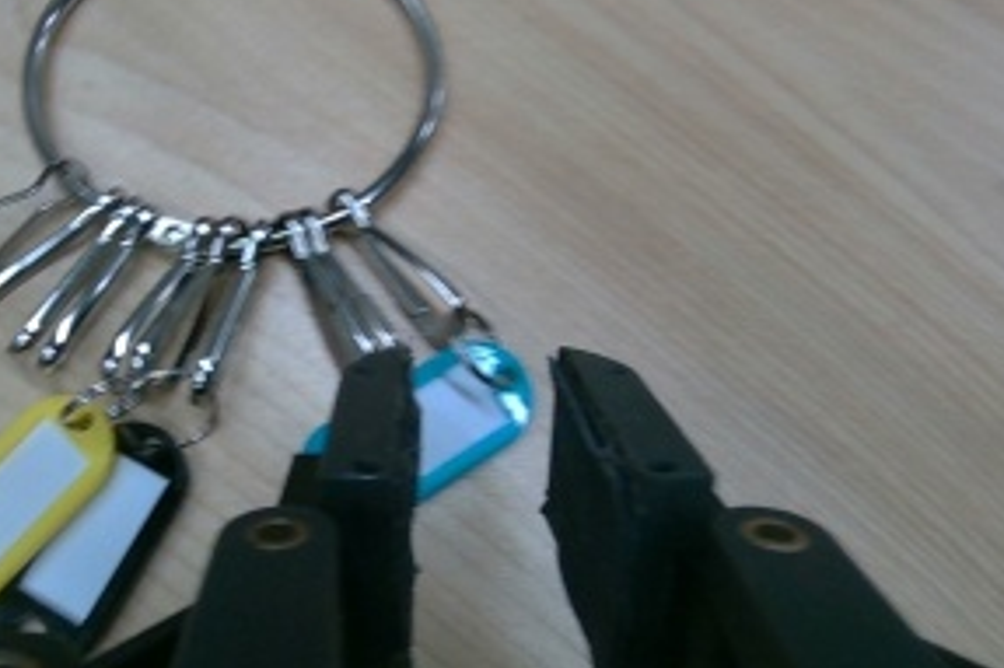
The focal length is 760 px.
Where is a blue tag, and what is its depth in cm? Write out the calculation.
Location: (467, 410)
Edges: (428, 364), (488, 459)
Apparent span = √((488 - 428)² + (459 - 364)²) = 112 px
Physical span ≈ 2.2 cm
Distance = focal length · physical span / apparent span = 760 · 2.2 / 112 = 14.9 cm
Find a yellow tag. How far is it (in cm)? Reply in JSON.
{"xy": [5, 515], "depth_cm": 13.5}
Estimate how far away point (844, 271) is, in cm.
16.3
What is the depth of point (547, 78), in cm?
17.3
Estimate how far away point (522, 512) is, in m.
0.148
